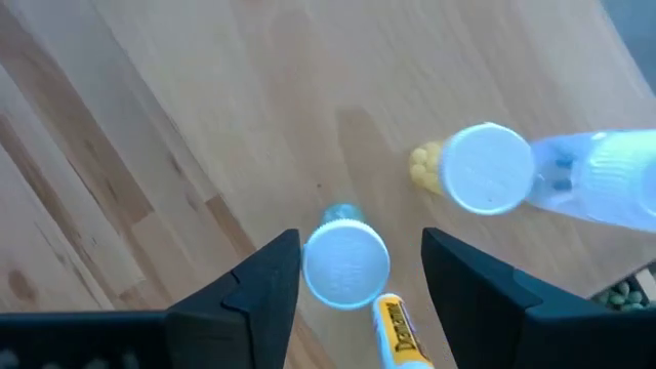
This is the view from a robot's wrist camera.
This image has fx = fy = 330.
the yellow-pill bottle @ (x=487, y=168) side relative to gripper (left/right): right
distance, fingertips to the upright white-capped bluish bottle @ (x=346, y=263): 1.5 centimetres
